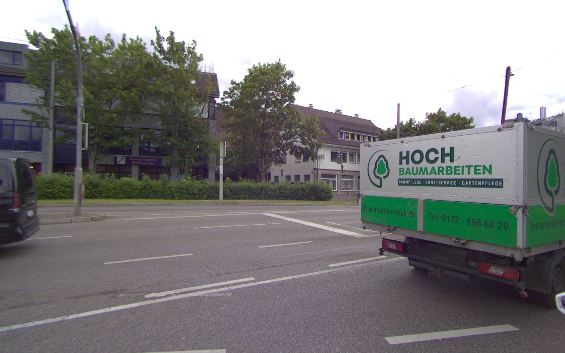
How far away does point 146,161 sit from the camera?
3011cm

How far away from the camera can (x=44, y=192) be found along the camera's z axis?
5.50 metres

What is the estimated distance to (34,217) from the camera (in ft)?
18.0

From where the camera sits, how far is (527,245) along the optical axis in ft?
9.94

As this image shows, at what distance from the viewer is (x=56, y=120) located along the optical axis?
28.2 meters

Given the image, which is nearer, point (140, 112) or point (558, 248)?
point (558, 248)

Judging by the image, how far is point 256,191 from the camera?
2316cm

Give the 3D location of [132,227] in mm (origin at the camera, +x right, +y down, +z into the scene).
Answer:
(-4339, 1426, 8581)

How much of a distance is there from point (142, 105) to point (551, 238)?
27.6m

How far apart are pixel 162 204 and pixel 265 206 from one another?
17.6ft

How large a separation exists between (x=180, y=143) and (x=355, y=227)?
25572 millimetres

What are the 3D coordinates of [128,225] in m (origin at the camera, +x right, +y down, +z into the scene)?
(-4.65, 1.43, 8.93)

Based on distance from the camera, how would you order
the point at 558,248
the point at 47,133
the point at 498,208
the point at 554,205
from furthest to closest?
the point at 47,133, the point at 558,248, the point at 554,205, the point at 498,208

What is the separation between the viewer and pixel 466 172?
2644 millimetres

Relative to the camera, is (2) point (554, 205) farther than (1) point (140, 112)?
No

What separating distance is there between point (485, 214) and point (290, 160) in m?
38.3

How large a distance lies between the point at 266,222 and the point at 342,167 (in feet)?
21.5

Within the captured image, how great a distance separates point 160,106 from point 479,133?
28634 millimetres

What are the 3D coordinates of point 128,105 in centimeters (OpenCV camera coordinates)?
(-1259, -558, 2422)

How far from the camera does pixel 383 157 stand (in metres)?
3.36

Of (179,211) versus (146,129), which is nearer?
(179,211)

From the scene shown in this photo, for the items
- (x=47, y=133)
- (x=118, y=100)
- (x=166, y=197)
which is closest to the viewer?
(x=166, y=197)

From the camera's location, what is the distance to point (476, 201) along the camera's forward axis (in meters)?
2.53
